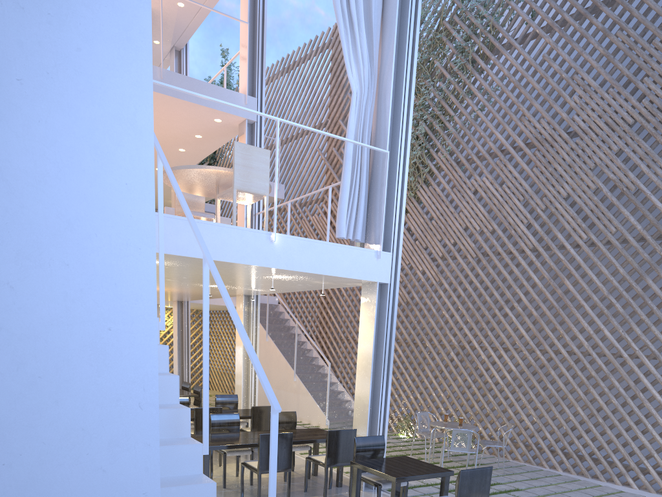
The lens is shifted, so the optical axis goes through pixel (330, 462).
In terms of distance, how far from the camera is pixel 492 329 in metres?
4.55

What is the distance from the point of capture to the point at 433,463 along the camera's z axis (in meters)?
4.12

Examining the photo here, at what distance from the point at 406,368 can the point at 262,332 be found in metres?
1.87

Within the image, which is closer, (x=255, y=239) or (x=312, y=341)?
(x=255, y=239)

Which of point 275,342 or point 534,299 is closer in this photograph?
point 534,299

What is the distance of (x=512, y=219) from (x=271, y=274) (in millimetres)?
2410

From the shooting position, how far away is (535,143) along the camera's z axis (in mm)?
4036

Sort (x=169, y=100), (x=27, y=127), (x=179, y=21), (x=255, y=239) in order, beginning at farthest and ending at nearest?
(x=179, y=21) → (x=169, y=100) → (x=255, y=239) → (x=27, y=127)

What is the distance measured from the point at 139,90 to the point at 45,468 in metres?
0.40

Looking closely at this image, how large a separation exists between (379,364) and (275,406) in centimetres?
206

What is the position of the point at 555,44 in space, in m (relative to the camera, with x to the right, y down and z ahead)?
(1.63, -3.02, 3.85)

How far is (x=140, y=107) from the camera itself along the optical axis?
0.55 metres

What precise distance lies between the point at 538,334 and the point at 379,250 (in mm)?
1832

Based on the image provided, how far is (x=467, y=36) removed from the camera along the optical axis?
4471mm

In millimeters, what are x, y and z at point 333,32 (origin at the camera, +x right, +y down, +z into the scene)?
(31, -4603, 5692)

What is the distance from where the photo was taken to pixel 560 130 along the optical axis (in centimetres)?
388

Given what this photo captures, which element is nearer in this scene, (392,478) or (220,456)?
(392,478)

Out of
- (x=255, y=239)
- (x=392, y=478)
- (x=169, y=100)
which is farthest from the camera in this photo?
(x=169, y=100)

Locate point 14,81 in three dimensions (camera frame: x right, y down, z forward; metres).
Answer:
(-0.29, -0.35, 0.49)

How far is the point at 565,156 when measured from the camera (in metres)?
3.87

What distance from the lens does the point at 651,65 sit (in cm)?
340

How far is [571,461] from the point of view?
4585mm

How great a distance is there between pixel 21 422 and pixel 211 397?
7263mm
